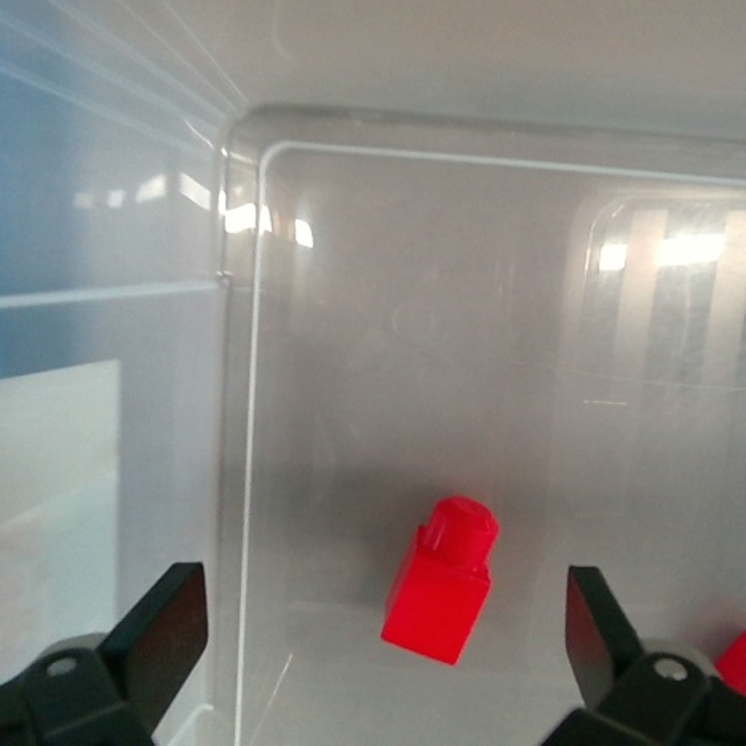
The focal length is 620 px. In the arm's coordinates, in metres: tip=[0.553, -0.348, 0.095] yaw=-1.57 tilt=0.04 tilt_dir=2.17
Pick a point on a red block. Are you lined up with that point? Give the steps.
Red block: at (443, 582)
Where the gripper would land: (409, 490)
Offset right in the image ≈ 0.014 m
Offset up in the image ≈ -0.023 m
Image right, in the arm's axes = (cos(yaw), sin(yaw)) = (cos(-1.57), sin(-1.57)) = (0.001, -1.000)
Image up, in the arm's axes = (-sin(yaw), cos(yaw)) = (1.000, 0.001)
Move = offset right × image right + offset up × image up = 0.014 × (0.001, -1.000) + (-0.023) × (1.000, 0.001) = (-0.023, -0.014) m
New position = tip + move = (0.553, -0.348) + (-0.023, -0.014) = (0.530, -0.362) m
Distance to move = √((-0.023)² + (-0.014)²) = 0.027 m
Lined up (within 0.02 m)? 0.027 ≥ 0.02, so no
